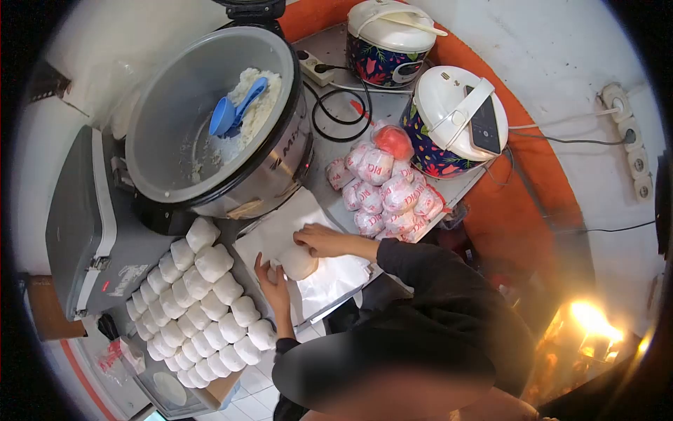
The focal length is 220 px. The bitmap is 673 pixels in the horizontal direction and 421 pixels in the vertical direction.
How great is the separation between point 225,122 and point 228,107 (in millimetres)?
37

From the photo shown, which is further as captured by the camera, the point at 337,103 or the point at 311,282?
the point at 337,103

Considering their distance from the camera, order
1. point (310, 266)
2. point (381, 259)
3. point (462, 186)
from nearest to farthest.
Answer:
point (381, 259)
point (310, 266)
point (462, 186)

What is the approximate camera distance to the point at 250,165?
26.7 cm

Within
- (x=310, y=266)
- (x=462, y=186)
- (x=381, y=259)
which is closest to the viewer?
(x=381, y=259)

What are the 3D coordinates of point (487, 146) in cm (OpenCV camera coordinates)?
(29.1, -11.8, 35.0)

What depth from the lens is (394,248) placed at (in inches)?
16.68

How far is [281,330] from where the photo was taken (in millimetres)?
421

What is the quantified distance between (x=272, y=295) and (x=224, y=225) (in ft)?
0.81

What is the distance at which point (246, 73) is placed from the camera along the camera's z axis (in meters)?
0.39

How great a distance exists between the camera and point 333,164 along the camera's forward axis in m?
0.54

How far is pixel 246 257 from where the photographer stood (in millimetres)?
526

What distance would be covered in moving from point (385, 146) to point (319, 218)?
0.23 meters

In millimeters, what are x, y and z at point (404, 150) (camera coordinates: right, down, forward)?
(142, -124, 468)

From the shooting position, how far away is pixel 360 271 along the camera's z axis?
0.52 m

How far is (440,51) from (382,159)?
56.1cm

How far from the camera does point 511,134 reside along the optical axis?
1.842ft

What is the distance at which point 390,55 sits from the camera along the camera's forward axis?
0.46 m

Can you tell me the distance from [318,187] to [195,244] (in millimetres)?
371

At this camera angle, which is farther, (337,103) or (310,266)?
(337,103)

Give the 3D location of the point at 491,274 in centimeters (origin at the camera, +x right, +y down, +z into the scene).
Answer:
(101.8, 47.2, 116.1)

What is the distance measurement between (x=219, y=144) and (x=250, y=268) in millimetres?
334
